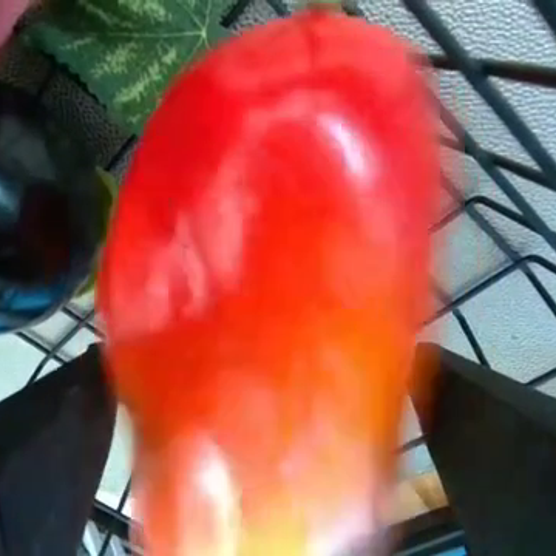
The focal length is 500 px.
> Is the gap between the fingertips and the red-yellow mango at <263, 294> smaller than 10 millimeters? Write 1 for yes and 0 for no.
0
